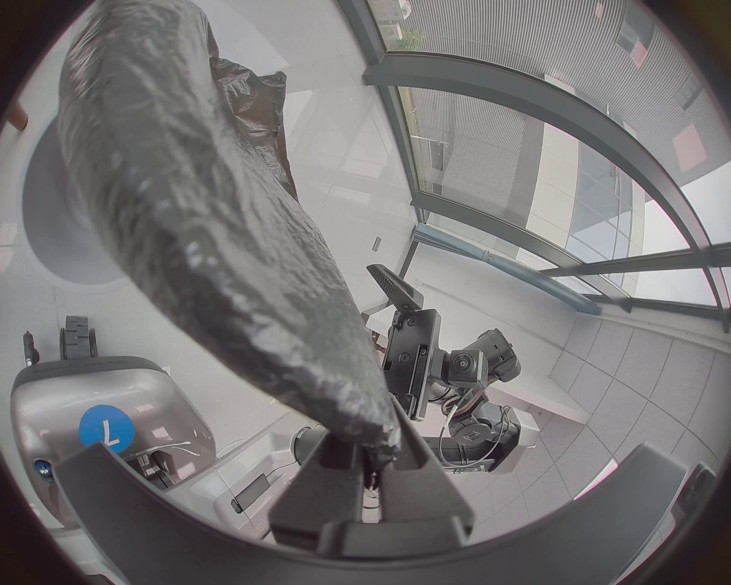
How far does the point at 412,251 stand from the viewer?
9.406 feet

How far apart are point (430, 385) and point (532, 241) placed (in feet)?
7.120

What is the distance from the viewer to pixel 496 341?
0.190m

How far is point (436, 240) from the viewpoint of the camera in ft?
8.341

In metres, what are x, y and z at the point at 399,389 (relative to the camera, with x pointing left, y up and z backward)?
(-0.029, -0.084, -0.162)

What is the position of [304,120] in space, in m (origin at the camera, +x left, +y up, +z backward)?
(0.190, 0.534, -0.471)

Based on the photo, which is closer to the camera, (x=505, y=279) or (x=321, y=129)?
(x=321, y=129)

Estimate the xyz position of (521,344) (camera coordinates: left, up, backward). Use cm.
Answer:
(-222.0, -71.9, -232.5)

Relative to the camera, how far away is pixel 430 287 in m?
2.801

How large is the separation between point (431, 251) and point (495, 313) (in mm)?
1278

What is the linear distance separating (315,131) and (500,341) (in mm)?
754

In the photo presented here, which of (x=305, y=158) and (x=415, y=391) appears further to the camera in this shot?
(x=305, y=158)

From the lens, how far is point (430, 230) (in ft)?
8.363

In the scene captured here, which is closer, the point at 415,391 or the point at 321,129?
the point at 415,391

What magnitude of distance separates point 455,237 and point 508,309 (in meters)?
1.266

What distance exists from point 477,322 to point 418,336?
2.843m

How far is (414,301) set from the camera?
18.4cm

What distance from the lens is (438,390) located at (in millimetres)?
182

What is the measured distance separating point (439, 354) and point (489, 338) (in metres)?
0.078

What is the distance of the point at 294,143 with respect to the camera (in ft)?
1.615

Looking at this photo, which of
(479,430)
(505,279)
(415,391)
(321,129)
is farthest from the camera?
(505,279)

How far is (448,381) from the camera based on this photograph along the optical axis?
0.155 m

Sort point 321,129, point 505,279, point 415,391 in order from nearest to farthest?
point 415,391, point 321,129, point 505,279
